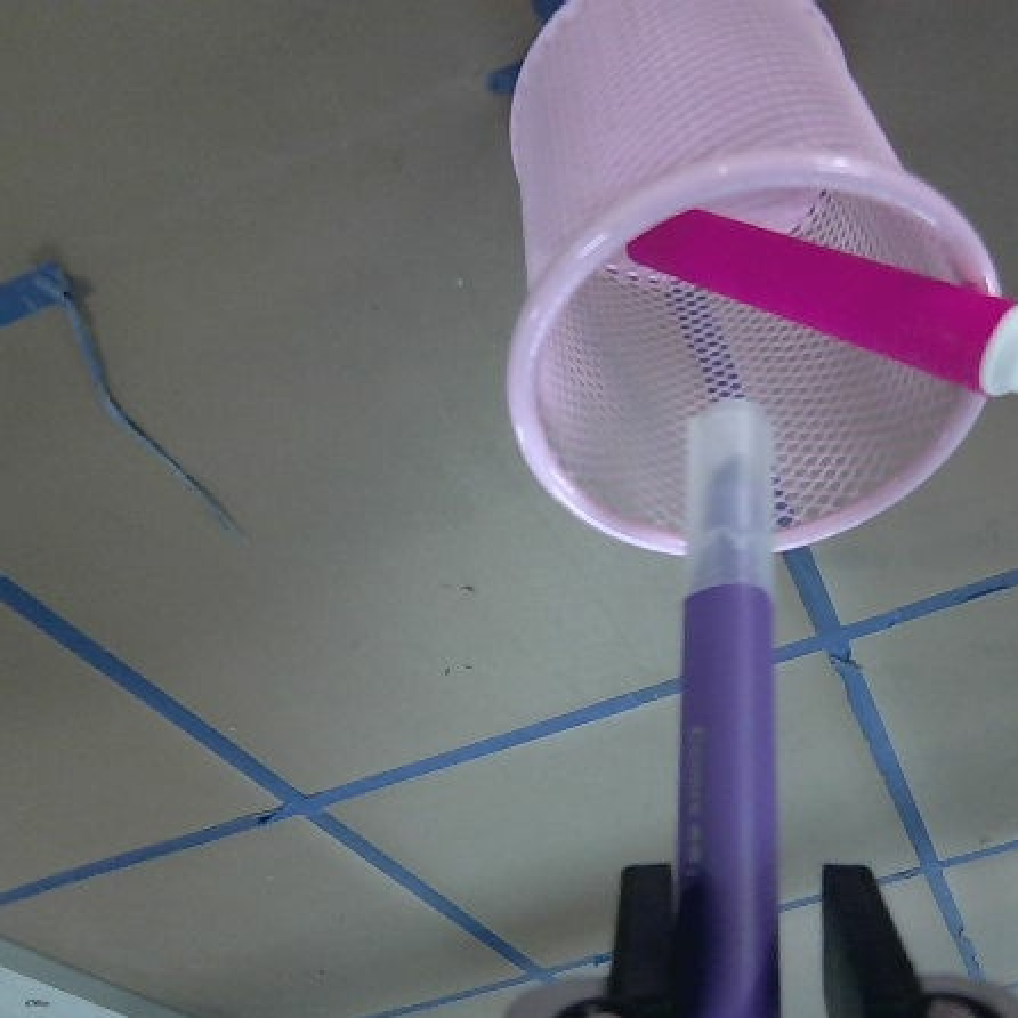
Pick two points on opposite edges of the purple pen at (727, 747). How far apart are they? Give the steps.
True size ≈ 1.3 cm
Edge pixels: (681, 747), (772, 747)
Apparent size = 772 − 681 = 91 px
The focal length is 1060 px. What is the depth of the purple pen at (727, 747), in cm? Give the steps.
Distance from the camera = focal length × true size ÷ apparent size = 1060 × 1.3 ÷ 91 = 15.1 cm
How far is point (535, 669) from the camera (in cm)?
40.8
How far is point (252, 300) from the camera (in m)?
0.28
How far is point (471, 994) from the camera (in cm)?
64.3
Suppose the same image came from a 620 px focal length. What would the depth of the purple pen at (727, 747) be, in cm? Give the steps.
Distance from the camera = focal length × true size ÷ apparent size = 620 × 1.3 ÷ 91 = 8.9 cm
